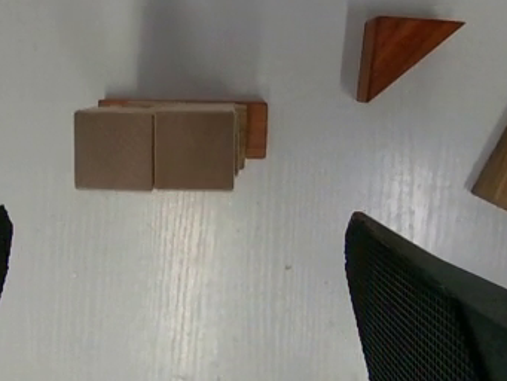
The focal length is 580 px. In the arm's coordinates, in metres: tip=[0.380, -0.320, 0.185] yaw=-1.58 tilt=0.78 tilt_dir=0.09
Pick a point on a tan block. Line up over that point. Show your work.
Tan block: pixel (112, 137)
Going straight down, the gripper lands at: (201, 181)
Error right in the picture ≈ -0.034 m
Error up in the picture ≈ 0.016 m
Picture right, in the arm's axes = (cos(yaw), sin(yaw)) = (cos(-1.58), sin(-1.58)) = (-0.009, -1.000)
Picture up, in the arm's axes = (-sin(yaw), cos(yaw)) = (1.000, -0.009)
Move = error right × picture right + error up × picture up = -0.034 × (-0.009, -1.000) + 0.016 × (1.000, -0.009) = (0.016, 0.034) m
Target = tip + move = (0.380, -0.320) + (0.016, 0.034) = (0.396, -0.286) m
Distance to move = √(0.016² + 0.034²) = 0.038 m
Lined up already (within 0.02 m)? 0.038 ≥ 0.02, so no
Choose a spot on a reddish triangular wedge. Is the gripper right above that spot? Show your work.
Reddish triangular wedge: pixel (399, 43)
Going straight down, the gripper lands at: (201, 181)
Error right in the picture ≈ 0.086 m
Error up in the picture ≈ 0.057 m
Picture right, in the arm's axes = (cos(yaw), sin(yaw)) = (cos(-1.58), sin(-1.58)) = (-0.009, -1.000)
Picture up, in the arm's axes = (-sin(yaw), cos(yaw)) = (1.000, -0.009)
Move = error right × picture right + error up × picture up = 0.086 × (-0.009, -1.000) + 0.057 × (1.000, -0.009) = (0.056, -0.087) m
Target = tip + move = (0.380, -0.320) + (0.056, -0.087) = (0.436, -0.407) m
Distance to move = √(0.056² + (-0.087)²) = 0.103 m
Lined up (within 0.02 m)? 0.103 ≥ 0.02, so no
